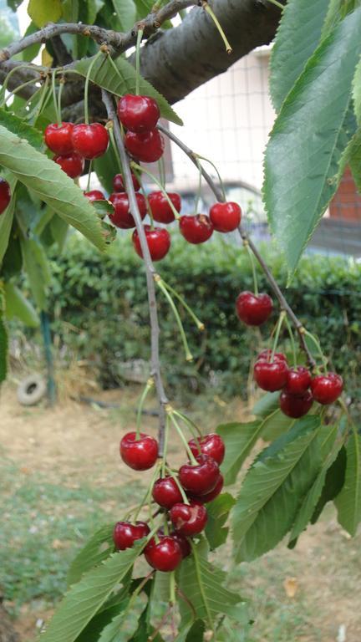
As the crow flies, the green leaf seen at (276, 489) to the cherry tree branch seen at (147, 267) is 271 millimetres.
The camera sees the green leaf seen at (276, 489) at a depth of 847 millimetres.
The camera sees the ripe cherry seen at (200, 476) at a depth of 665 millimetres.
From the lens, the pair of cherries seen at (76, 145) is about 685 millimetres away.
